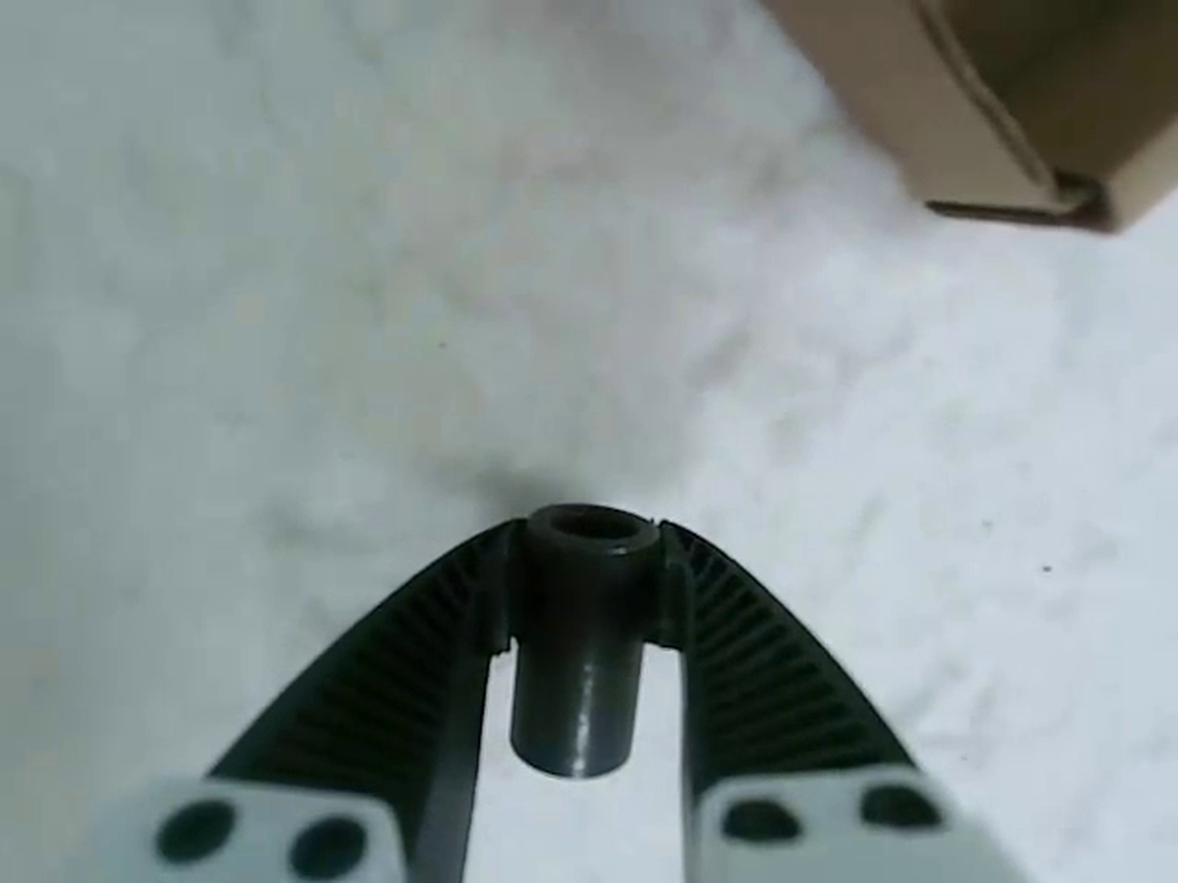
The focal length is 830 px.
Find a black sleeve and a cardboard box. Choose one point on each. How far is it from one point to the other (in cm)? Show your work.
Black sleeve: pixel (586, 663), depth: about 11.8 cm
Cardboard box: pixel (958, 109), depth: about 9.0 cm
Offset across the image: about 7.9 cm
Depth offset = 11.8 - 9.0 = 2.8 cm
Straight-line distance = sqrt(offset across the image^2 + depth offset^2) = sqrt(7.9^2 + 2.8^2) = 8.4 cm
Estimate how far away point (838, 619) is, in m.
0.15
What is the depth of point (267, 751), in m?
0.08
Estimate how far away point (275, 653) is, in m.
0.14
